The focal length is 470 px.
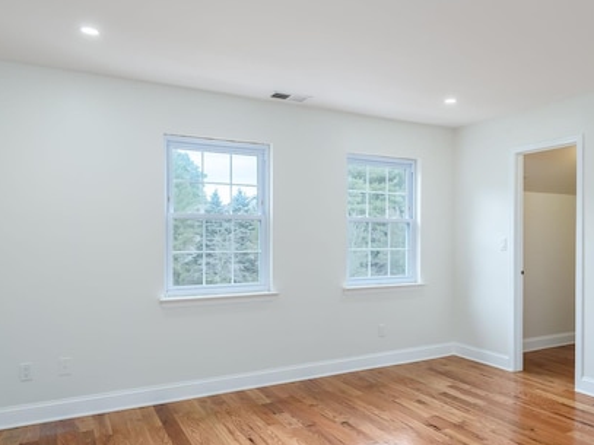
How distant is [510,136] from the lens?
176 inches

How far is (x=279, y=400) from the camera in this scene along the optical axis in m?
3.71

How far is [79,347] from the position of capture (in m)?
3.53

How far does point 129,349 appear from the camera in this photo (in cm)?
368

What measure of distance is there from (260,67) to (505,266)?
2936 millimetres

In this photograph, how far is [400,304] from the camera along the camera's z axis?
4.77 metres

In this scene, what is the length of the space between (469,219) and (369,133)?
4.66 feet

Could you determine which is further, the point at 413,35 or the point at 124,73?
the point at 124,73

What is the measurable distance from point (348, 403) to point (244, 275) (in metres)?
1.40

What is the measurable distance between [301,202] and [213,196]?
0.78 meters

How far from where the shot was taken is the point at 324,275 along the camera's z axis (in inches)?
173

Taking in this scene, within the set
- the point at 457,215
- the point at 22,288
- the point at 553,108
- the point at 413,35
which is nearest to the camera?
the point at 413,35

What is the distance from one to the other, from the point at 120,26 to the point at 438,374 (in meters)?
3.74

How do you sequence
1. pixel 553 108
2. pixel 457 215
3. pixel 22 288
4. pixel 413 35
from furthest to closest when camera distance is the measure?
pixel 457 215 → pixel 553 108 → pixel 22 288 → pixel 413 35

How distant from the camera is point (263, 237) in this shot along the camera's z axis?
167 inches

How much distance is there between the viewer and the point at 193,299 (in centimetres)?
385

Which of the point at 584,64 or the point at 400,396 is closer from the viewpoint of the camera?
the point at 584,64

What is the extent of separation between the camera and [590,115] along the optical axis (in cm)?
372

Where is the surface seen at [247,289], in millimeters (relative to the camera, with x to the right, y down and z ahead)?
(-420, 591, 4148)

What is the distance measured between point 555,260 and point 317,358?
3.11m

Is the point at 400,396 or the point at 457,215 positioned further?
the point at 457,215

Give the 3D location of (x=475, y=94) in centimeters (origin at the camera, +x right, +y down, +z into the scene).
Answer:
(149, -106, 386)

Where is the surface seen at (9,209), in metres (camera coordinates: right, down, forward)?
(-1.93, -0.08, 3.42)
